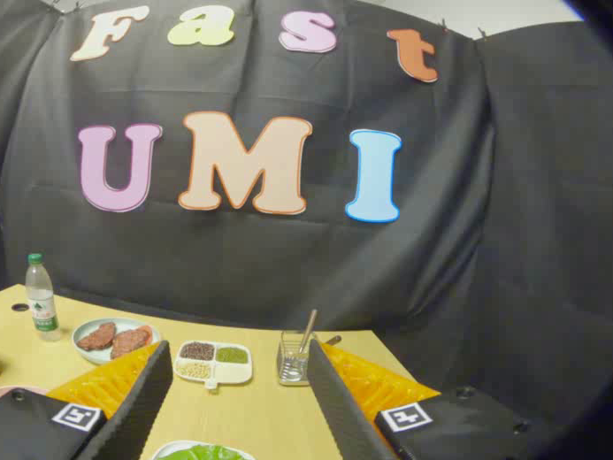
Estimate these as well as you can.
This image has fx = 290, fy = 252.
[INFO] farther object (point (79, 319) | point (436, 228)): point (436, 228)
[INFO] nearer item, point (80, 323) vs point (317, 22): point (80, 323)
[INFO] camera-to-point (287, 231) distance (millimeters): 847
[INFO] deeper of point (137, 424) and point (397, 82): point (397, 82)
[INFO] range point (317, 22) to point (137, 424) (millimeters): 1170
